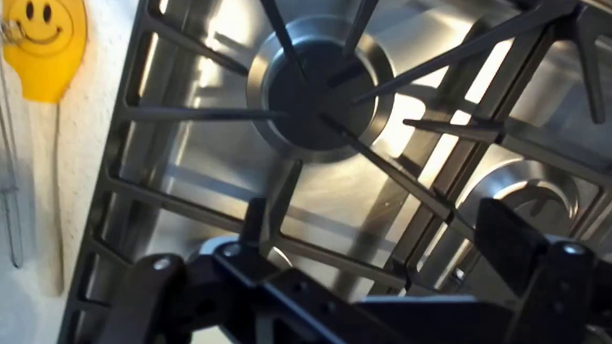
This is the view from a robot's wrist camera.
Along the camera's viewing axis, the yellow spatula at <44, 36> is 30 centimeters out.
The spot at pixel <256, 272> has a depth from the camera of 10 centimeters.
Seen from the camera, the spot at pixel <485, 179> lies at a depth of 38 centimeters.
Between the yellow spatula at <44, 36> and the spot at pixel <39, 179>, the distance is 13 centimeters.
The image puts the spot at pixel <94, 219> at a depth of 33 centimeters.
